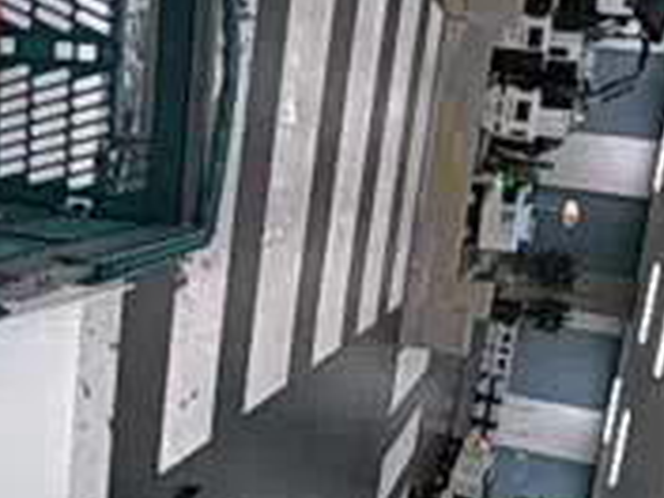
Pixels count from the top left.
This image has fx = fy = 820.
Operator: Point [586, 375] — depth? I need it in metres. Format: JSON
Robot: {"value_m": 13.538}
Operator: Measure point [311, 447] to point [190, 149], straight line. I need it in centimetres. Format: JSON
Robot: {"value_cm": 422.1}
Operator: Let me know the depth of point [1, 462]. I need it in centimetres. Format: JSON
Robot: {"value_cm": 55.9}
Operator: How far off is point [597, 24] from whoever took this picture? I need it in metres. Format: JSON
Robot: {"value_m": 10.322}
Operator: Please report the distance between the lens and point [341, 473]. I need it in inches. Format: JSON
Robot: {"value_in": 212.1}
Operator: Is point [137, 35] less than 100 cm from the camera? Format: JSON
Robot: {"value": true}
